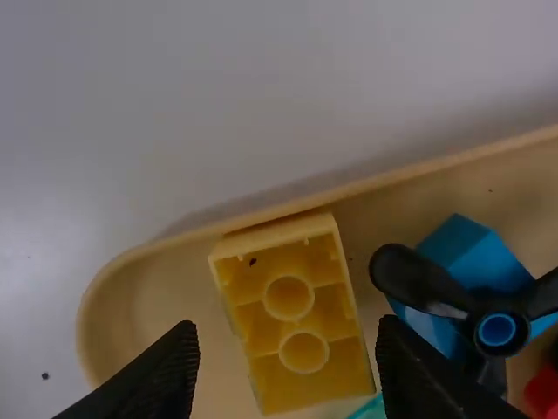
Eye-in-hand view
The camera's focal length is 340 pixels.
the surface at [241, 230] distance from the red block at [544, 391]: 11 cm.
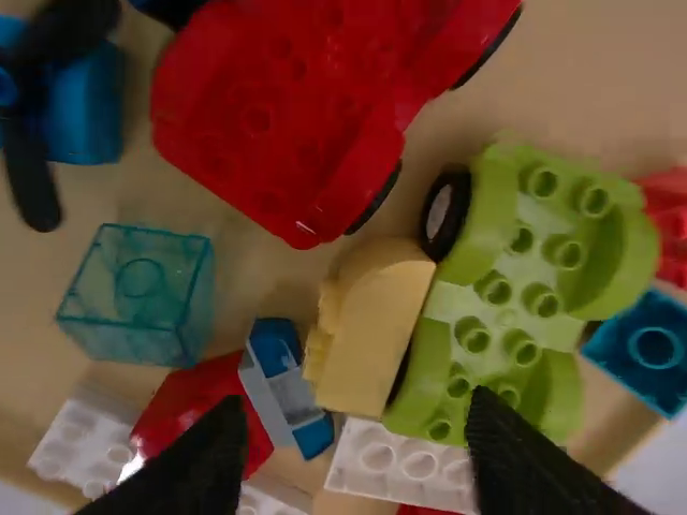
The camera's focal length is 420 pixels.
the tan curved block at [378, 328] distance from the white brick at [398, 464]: 6 cm.
